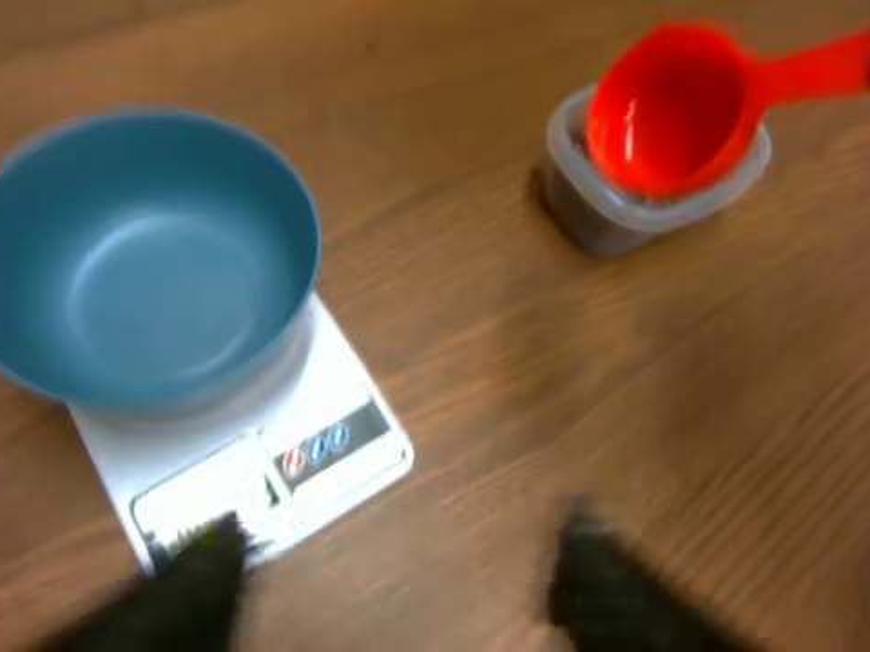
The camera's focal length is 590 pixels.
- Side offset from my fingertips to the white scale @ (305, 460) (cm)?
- 5.9 cm left or so.
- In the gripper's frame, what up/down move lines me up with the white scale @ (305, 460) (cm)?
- The gripper's vertical error to the white scale @ (305, 460), expressed in its own frame, is 13.9 cm down.
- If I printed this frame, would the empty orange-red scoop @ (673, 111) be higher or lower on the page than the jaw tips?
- In the frame, the empty orange-red scoop @ (673, 111) appears higher than the jaw tips.
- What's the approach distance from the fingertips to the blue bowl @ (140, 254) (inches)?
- The blue bowl @ (140, 254) is 10.1 in ahead.
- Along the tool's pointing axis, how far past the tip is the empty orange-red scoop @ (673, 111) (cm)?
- 18.4 cm more.
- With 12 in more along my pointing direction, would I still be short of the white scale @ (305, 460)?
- No.
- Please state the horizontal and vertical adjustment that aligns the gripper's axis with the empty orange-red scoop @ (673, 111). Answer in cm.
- Move the gripper 10.7 cm right and 4.6 cm up.
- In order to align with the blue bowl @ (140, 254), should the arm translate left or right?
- The blue bowl @ (140, 254)? left.
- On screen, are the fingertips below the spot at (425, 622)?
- No.
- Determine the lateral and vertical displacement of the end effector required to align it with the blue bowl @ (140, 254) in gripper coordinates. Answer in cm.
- The sideways and vertical offset from the gripper's axis to the blue bowl @ (140, 254) is 15.9 cm left and 4.0 cm down.
